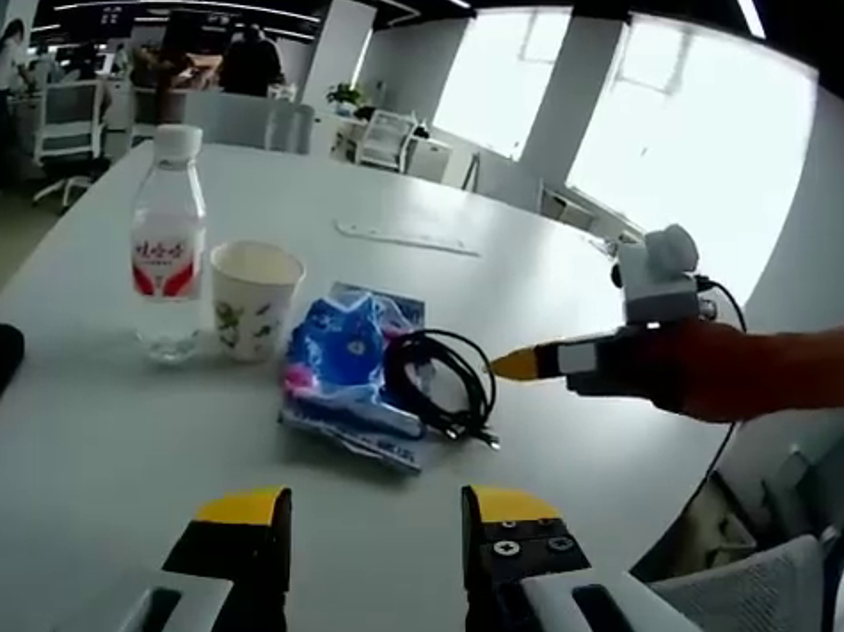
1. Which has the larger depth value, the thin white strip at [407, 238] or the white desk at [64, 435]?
the thin white strip
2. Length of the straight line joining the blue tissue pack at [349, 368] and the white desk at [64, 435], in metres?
0.223 m
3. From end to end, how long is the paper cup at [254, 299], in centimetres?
9.8 cm
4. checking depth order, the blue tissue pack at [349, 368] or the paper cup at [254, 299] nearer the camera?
the paper cup
